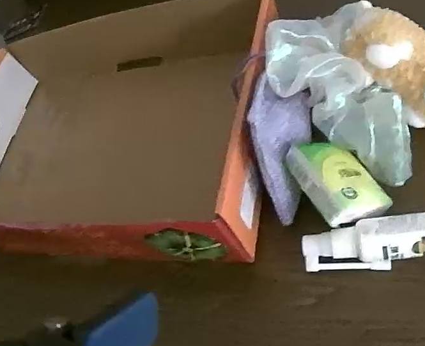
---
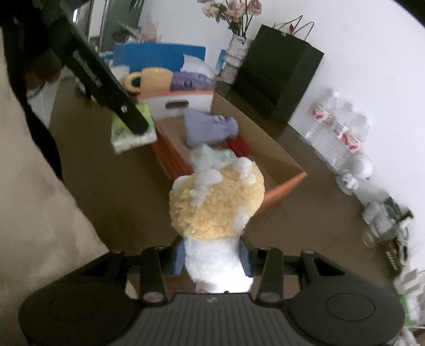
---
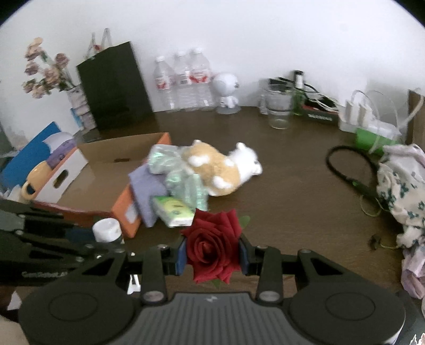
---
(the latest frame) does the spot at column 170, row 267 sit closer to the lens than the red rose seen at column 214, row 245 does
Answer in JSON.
{"estimate": true}
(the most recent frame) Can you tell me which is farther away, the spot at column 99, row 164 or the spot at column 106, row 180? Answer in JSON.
{"estimate": "spot at column 99, row 164"}
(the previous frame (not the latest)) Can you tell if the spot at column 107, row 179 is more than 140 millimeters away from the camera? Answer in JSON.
{"estimate": true}
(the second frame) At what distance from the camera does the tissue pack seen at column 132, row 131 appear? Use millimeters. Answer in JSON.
{"estimate_mm": 177}
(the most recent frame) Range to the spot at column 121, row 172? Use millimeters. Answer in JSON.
{"estimate_mm": 455}
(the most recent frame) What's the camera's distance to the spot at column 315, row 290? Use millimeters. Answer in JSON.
{"estimate_mm": 53}
